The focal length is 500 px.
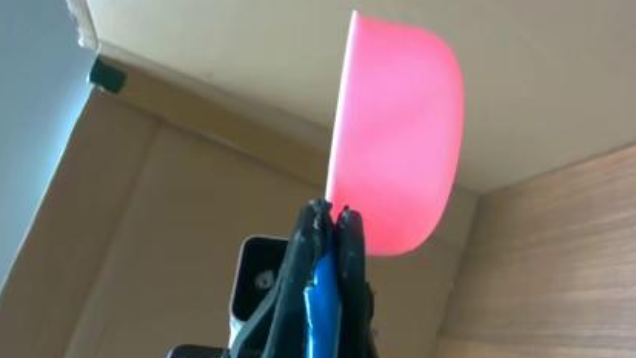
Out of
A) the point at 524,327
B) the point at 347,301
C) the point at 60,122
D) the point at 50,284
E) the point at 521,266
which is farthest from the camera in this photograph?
the point at 60,122

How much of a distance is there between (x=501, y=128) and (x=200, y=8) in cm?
45.2

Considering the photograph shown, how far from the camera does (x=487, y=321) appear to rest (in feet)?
2.542

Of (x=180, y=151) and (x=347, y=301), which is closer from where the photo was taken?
(x=347, y=301)

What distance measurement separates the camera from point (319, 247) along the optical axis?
10.6 centimetres

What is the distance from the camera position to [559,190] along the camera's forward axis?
73.3 cm

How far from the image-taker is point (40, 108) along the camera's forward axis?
270.8 cm

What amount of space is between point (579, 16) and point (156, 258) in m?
0.729

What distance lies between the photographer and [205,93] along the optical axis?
0.917 meters

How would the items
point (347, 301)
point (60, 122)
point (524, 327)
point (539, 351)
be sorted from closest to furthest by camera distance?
point (347, 301) → point (539, 351) → point (524, 327) → point (60, 122)

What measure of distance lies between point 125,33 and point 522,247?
73.0 centimetres

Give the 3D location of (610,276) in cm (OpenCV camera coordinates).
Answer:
(33.5, 11.2, 57.1)

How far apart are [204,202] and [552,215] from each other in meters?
0.580

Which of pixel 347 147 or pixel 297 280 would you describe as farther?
pixel 347 147

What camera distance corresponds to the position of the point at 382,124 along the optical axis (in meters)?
0.127

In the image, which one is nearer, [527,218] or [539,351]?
[539,351]

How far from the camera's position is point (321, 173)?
960 millimetres

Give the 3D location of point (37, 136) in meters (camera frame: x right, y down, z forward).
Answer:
(-1.523, -0.229, 2.680)

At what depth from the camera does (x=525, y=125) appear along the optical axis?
683 mm

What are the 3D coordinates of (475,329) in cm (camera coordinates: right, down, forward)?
(25.3, 24.3, 80.0)

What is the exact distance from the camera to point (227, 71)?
2.783 ft

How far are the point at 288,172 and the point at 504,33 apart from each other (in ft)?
1.656

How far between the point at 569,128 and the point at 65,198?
79.6 cm
